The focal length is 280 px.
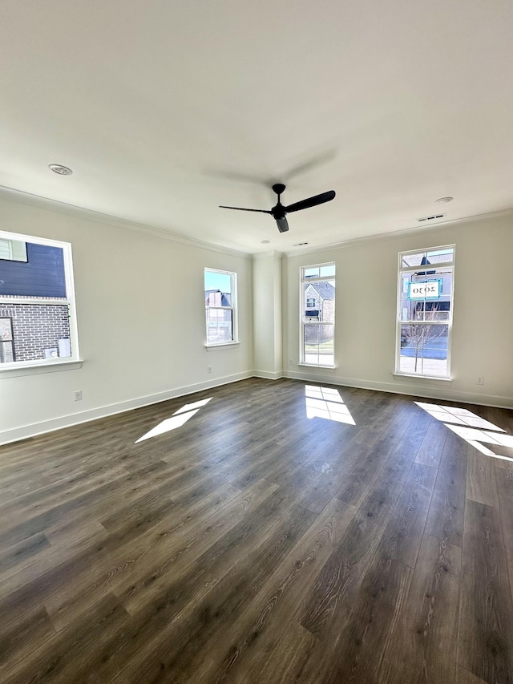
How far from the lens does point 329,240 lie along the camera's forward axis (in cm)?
529

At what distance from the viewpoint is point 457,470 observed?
2.50 meters

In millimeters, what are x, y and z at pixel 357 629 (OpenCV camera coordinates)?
(447, 1266, 1246)

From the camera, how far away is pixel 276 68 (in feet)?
5.39

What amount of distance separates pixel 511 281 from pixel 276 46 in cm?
433

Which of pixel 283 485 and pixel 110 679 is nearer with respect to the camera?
pixel 110 679

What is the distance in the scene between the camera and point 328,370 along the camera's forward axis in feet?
19.0

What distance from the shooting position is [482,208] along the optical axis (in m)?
3.81

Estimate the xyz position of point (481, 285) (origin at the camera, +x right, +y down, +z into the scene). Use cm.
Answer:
(334, -84, 419)

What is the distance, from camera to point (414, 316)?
4.82 metres

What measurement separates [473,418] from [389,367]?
1.54 m

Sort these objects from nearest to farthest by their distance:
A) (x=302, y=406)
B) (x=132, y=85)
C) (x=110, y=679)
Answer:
(x=110, y=679) → (x=132, y=85) → (x=302, y=406)

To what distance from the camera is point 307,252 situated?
5848mm

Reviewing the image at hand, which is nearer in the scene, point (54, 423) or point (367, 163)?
point (367, 163)

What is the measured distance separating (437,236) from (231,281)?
377cm

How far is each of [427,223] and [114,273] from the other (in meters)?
4.80

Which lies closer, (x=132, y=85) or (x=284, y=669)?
(x=284, y=669)

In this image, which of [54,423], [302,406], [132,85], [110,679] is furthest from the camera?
[302,406]

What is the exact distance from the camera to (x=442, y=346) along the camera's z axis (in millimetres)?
4613

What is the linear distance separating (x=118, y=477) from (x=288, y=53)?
3241mm

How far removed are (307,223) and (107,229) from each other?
9.39 feet

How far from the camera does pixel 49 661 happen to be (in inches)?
44.9

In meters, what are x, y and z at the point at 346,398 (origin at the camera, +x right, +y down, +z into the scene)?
(1.51, 0.94, 4.74)
